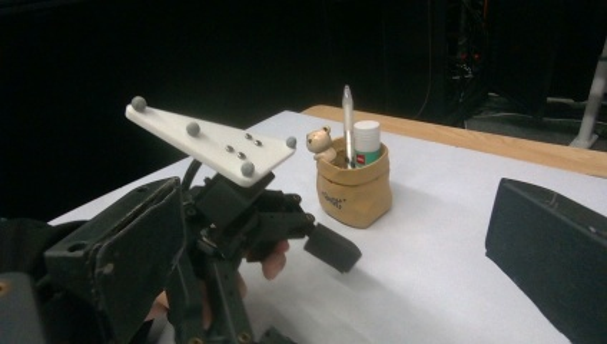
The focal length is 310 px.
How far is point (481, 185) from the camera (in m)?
0.359
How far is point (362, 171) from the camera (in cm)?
29.9
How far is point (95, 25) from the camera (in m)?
0.889
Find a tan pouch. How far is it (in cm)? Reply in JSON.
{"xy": [355, 192], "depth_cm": 31.2}
